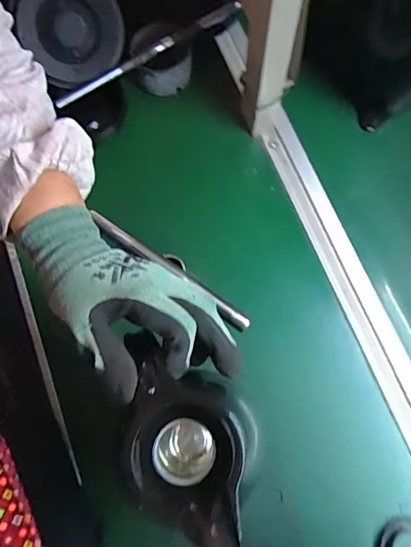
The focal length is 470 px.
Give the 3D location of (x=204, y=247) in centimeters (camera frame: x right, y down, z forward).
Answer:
(-0.2, -3.1, 55.1)

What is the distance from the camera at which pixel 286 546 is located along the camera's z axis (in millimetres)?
447

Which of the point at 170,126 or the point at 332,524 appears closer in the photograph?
the point at 332,524

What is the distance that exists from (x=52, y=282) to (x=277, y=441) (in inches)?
11.43

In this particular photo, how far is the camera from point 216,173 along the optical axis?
57.1 cm

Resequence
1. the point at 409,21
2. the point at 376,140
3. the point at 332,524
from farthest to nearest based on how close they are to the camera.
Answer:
the point at 376,140 > the point at 409,21 > the point at 332,524

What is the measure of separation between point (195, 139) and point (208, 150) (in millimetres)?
22

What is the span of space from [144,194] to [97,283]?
269 millimetres

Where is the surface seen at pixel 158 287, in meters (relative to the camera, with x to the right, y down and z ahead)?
(-0.033, 0.009, 0.328)

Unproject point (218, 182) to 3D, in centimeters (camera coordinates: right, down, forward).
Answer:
(1.5, -11.0, 56.9)

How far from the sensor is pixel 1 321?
0.648 metres

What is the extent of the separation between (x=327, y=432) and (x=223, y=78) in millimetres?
474

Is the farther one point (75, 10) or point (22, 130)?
point (75, 10)

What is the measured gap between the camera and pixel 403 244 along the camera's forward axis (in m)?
0.578

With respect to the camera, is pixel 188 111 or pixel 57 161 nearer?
pixel 57 161

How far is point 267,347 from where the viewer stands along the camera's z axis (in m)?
0.513

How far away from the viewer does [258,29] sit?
0.549 metres

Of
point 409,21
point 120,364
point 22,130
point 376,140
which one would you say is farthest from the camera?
point 376,140

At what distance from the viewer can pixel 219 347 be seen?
0.343 meters

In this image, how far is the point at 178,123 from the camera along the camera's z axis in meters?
0.588

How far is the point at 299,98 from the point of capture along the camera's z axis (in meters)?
0.608

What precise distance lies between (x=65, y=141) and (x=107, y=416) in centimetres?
36.8
